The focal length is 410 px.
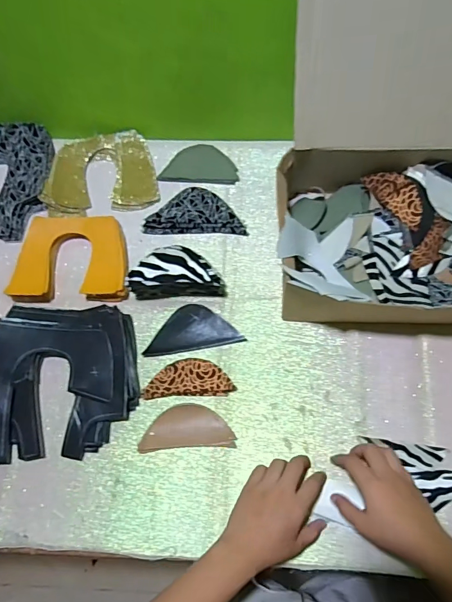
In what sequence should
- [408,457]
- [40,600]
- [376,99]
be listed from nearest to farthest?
[408,457] → [376,99] → [40,600]

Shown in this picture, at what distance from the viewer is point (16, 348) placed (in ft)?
1.759

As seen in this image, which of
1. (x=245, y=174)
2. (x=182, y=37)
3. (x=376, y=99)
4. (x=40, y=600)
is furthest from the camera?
(x=40, y=600)

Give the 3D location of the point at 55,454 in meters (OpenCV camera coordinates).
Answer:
(-0.210, 0.192, 0.510)

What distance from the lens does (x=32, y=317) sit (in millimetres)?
564

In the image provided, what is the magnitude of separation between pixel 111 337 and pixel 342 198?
369 millimetres

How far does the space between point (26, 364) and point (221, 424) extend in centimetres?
25.8

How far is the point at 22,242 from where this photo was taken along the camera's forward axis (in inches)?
24.82

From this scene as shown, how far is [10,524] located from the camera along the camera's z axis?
18.82 inches

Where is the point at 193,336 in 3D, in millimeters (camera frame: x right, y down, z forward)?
(-43, 51, 559)

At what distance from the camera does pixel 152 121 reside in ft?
2.186

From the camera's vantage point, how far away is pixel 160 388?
52.5cm

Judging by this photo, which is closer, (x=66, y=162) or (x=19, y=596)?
(x=66, y=162)

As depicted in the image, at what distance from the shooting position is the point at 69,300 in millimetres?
595

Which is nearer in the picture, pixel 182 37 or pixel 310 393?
pixel 310 393

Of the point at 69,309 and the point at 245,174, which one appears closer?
the point at 69,309

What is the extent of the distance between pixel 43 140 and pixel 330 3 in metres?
0.447

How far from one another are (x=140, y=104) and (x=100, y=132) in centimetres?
8.5

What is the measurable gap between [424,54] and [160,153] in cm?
37.6

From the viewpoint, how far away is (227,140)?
687 mm

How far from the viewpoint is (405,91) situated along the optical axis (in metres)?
0.512

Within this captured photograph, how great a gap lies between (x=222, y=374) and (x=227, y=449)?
3.70 inches

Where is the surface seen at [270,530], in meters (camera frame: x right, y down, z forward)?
(0.045, 0.229, 0.387)
